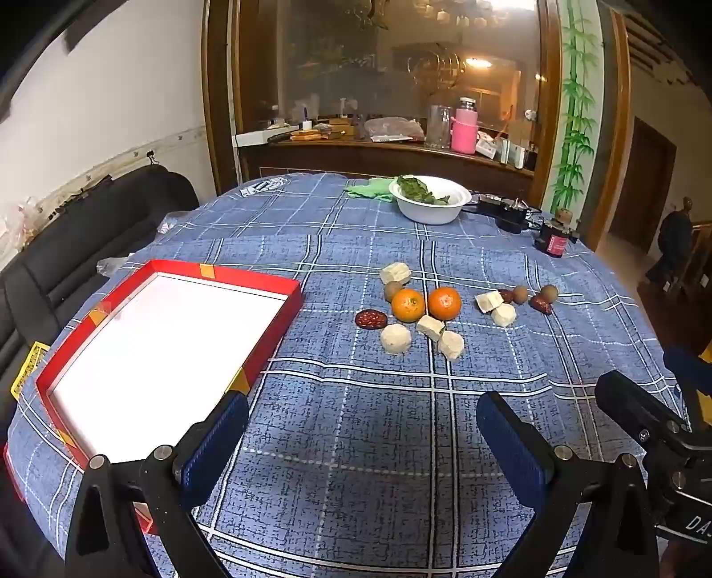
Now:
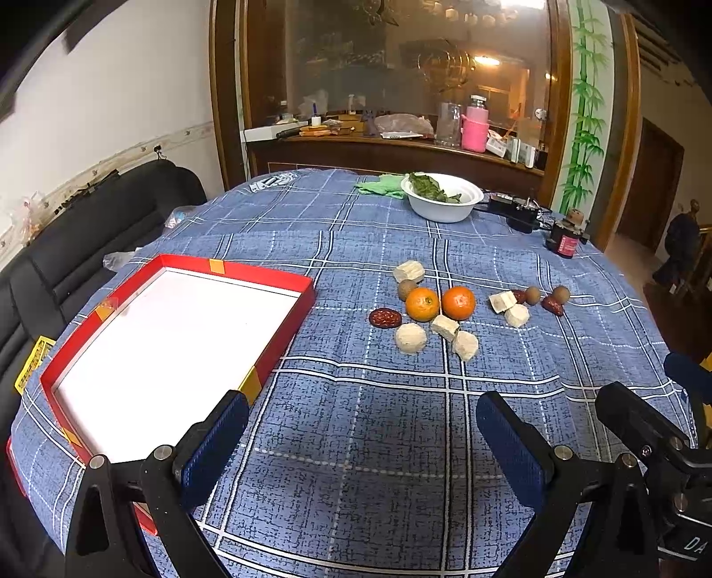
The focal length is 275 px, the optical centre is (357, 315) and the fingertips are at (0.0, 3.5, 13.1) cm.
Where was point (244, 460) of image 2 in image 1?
[232, 460]
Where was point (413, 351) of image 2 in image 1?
[399, 352]
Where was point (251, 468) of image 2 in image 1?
[239, 467]
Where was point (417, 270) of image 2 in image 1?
[403, 272]
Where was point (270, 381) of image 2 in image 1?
[258, 382]
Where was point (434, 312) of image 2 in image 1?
[420, 312]
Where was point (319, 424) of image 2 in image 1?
[306, 424]
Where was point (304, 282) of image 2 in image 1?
[291, 286]
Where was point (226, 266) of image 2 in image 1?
[216, 271]
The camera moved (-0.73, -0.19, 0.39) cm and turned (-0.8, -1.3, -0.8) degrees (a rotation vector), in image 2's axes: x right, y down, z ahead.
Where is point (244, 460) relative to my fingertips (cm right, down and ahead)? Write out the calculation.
Match in image 1: (232, 460)
Lens distortion: too large to triangulate
Depth ≈ 16.1 cm
Right of the camera ≈ -8.0 cm
Down from the camera ≈ 10.1 cm
From the fingertips = (right, down, depth) − fingertips = (-8.0, 10.1, 16.1) − (0.0, 3.5, 13.1) = (-8.0, 6.6, 3.0) cm
Between the fingers? no
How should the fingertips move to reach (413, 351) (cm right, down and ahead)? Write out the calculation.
Match in image 1: (399, 352)
Lens distortion: small
With the camera's turn undone = (399, 352) rotated by (0.8, 1.3, 0.8) degrees = (405, 349)
Disparity in x = 405 − 413 = -8 px, too small to triangulate
Depth ≈ 22.9 cm
Right of the camera = (x − centre x) × depth / focal length = (413 − 357) × 22.9 / 275 = 4.7 cm
Down from the camera = (y − centre y) × depth / focal length = (351 − 315) × 22.9 / 275 = 3.0 cm
From the fingertips = (right, down, depth) − fingertips = (4.7, 3.0, 22.9) − (0.0, 3.5, 13.1) = (4.7, -0.5, 9.8) cm
Between the fingers? no
